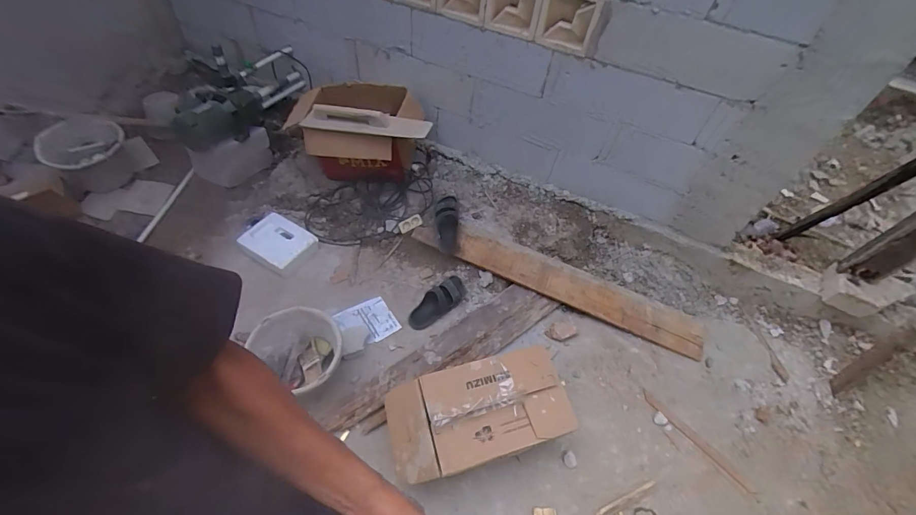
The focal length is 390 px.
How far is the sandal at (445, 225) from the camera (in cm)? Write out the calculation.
Edge pixels: (448, 195), (447, 253)
Real size ~ 24.5 cm
Size in pixels = sqrt((448 - 447)**2 + (253 - 195)**2) = 58 px
Depth = focal length * real size / size in pixels = 390 * 24.5 / 58 = 164.7 cm
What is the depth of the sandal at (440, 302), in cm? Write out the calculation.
Edge pixels: (408, 323), (463, 283)
Real size ~ 27.0 cm
Size in pixels = sqrt((463 - 408)**2 + (323 - 283)**2) = 68 px
Depth = focal length * real size / size in pixels = 390 * 27.0 / 68 = 154.9 cm
